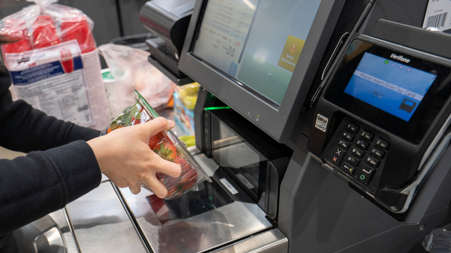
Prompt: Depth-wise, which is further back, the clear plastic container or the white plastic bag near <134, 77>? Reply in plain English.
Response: The white plastic bag, by depth.

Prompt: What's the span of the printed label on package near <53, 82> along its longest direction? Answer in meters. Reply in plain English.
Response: Approximately 0.27 metres.

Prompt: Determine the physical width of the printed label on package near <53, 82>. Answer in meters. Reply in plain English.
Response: Somewhere near 0.19 metres.

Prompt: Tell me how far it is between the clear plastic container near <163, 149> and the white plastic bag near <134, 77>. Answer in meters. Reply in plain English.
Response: It's about 0.79 metres.

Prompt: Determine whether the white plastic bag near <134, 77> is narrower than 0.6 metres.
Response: Yep.

